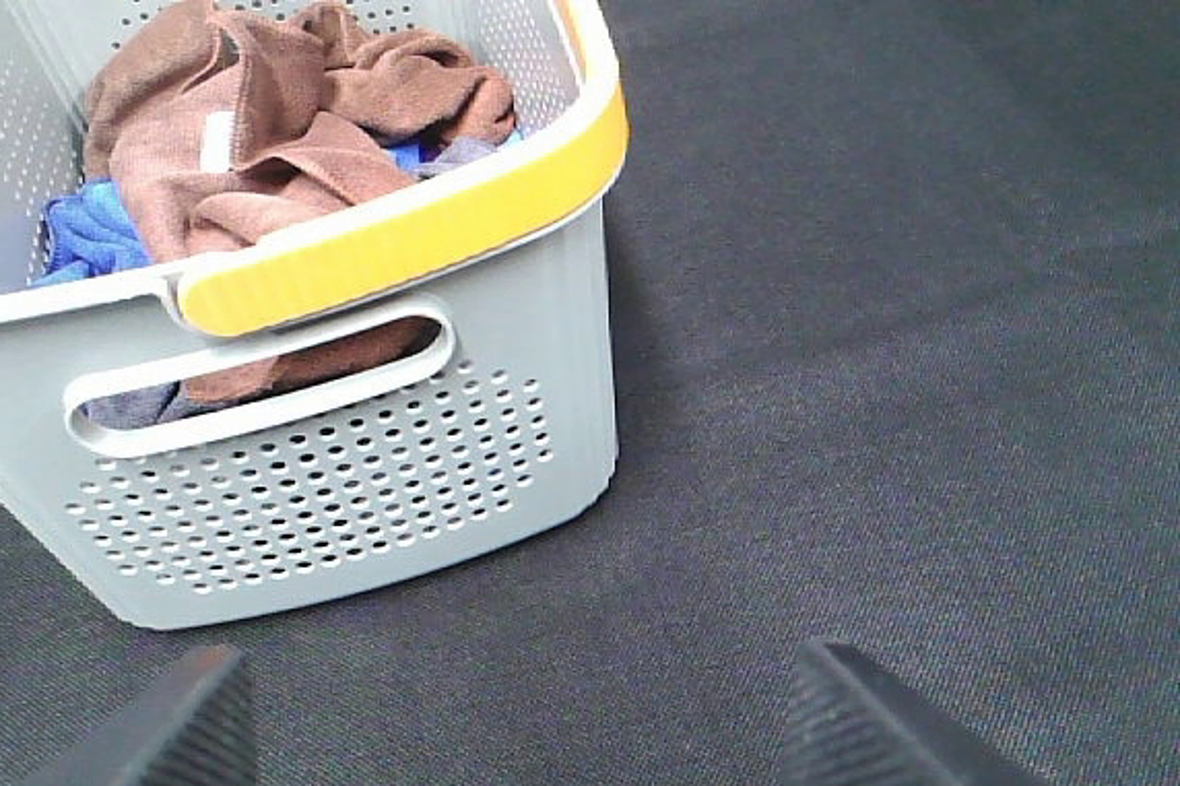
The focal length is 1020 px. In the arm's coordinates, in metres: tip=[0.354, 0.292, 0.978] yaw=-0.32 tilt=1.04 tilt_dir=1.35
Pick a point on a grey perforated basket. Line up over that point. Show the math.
Grey perforated basket: pixel (378, 475)
Where the gripper would land: below the image
Gap right in the image ~ -0.073 m
Gap up in the image ~ 0.171 m
Image right, in the arm's axes = (cos(yaw), sin(yaw)) = (cos(-0.32), sin(-0.32)) = (0.949, -0.315)
Image up, in the arm's axes = (-sin(yaw), cos(yaw)) = (0.315, 0.949)
Move = gap right * image right + gap up * image up = -0.073 * (0.949, -0.315) + 0.171 * (0.315, 0.949) = (-0.015, 0.185) m
Target = tip + move = (0.354, 0.292) + (-0.015, 0.185) = (0.339, 0.477) m
Length of the move = sqrt((-0.015)**2 + 0.185**2) = 0.186 m
Already lined up (within 0.02 m)? 0.186 >= 0.02, so no
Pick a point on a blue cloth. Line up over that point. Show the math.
Blue cloth: pixel (91, 225)
Where the gripper would land: below the image
Gap right in the image ~ -0.225 m
Gap up in the image ~ 0.334 m
Image right, in the arm's axes = (cos(yaw), sin(yaw)) = (cos(-0.32), sin(-0.32)) = (0.949, -0.315)
Image up, in the arm's axes = (-sin(yaw), cos(yaw)) = (0.315, 0.949)
Move = gap right * image right + gap up * image up = -0.225 * (0.949, -0.315) + 0.334 * (0.315, 0.949) = (-0.108, 0.388) m
Target = tip + move = (0.354, 0.292) + (-0.108, 0.388) = (0.246, 0.680) m
Length of the move = sqrt((-0.108)**2 + 0.388**2) = 0.403 m
Already lined up (within 0.02 m)? 0.403 >= 0.02, so no
